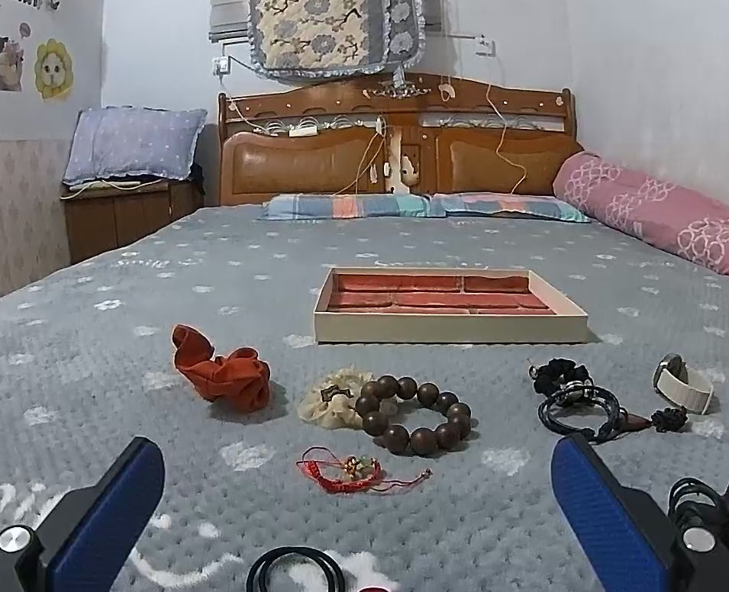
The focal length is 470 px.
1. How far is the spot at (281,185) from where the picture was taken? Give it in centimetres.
211.4 centimetres
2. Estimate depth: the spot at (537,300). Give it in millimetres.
702 millimetres
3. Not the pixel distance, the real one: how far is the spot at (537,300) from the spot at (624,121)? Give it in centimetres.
153.8 centimetres
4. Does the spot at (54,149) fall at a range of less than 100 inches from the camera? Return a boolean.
True
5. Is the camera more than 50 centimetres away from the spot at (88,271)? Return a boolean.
True
